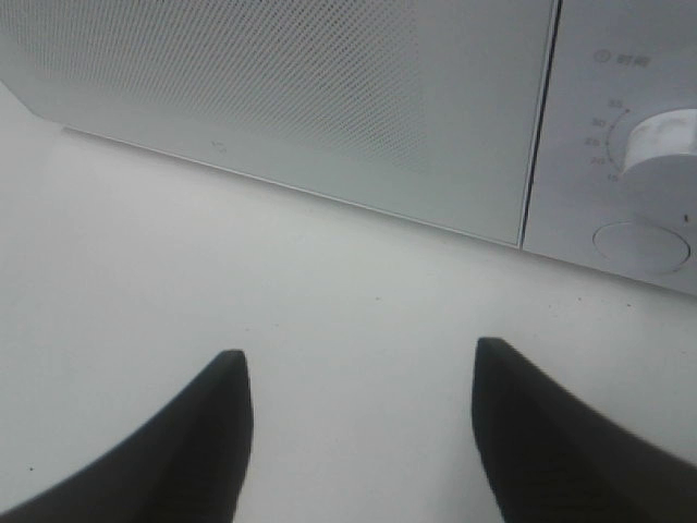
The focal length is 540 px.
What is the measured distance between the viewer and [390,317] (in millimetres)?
284

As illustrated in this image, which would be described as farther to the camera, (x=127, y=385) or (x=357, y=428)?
(x=127, y=385)

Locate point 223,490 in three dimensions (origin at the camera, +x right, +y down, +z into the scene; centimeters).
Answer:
(-2.3, 4.6, 10.2)

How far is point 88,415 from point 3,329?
8.8 cm

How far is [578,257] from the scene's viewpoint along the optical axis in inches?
9.91

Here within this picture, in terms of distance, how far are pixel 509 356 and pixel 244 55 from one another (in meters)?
0.171

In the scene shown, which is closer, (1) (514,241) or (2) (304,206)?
(1) (514,241)

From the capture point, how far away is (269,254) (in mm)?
318

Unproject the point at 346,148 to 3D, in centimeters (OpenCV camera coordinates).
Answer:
(-0.1, -4.4, 25.3)

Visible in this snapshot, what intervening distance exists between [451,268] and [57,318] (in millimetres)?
231

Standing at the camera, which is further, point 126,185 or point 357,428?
point 126,185

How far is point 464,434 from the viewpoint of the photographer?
24.9 cm

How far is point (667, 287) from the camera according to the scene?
9.62 inches

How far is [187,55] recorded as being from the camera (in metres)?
0.242

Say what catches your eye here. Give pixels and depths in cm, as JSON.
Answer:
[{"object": "dial", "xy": [667, 148], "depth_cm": 15.8}]

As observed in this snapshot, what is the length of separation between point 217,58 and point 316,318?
13.8 centimetres

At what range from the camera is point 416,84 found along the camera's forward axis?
0.652ft

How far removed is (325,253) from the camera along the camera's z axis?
0.311 meters
